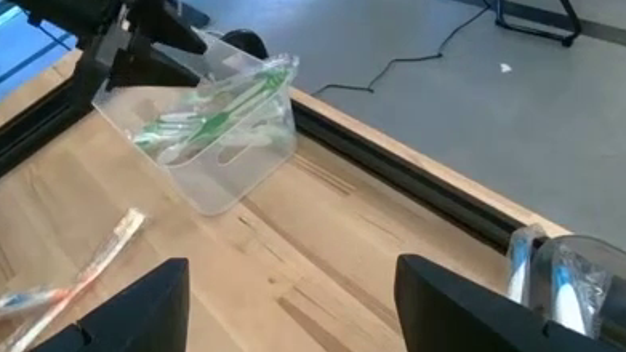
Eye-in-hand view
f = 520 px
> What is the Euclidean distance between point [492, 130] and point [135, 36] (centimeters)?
140
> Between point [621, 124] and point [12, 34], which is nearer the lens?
point [621, 124]
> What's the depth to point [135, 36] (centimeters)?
40
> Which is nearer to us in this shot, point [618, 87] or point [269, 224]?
point [269, 224]
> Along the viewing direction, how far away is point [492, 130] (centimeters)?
162
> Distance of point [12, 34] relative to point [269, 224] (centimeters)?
334
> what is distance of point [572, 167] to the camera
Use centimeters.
148
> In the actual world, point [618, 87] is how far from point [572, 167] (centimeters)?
34
